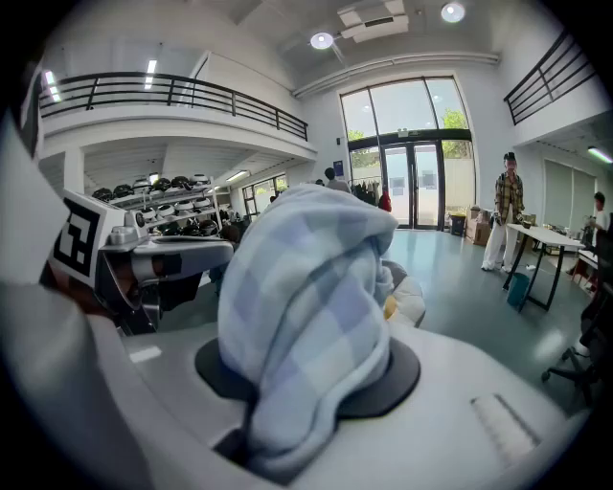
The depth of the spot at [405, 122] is 268.2 cm.
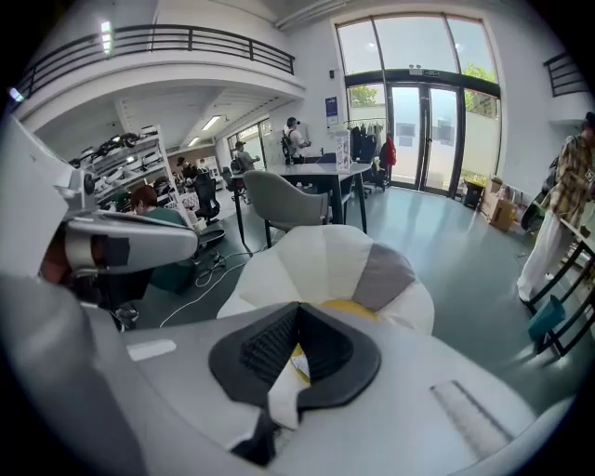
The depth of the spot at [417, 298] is 45.4 cm.
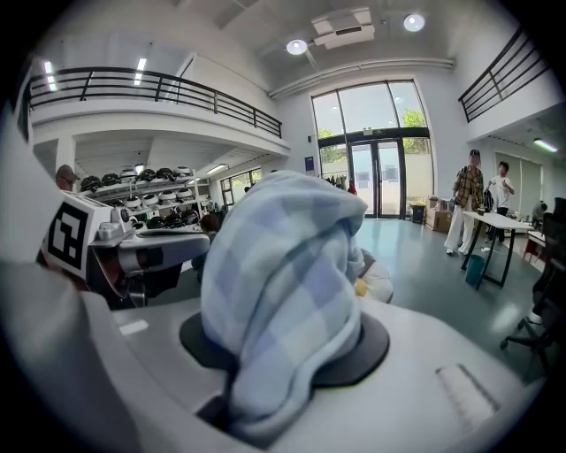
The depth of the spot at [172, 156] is 268.2 cm.
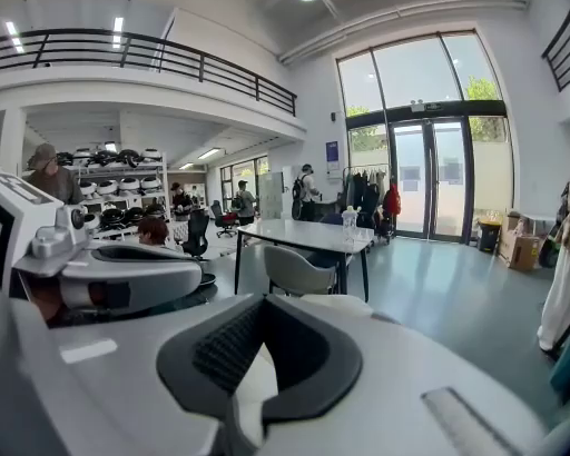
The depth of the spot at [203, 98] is 185.4 cm.
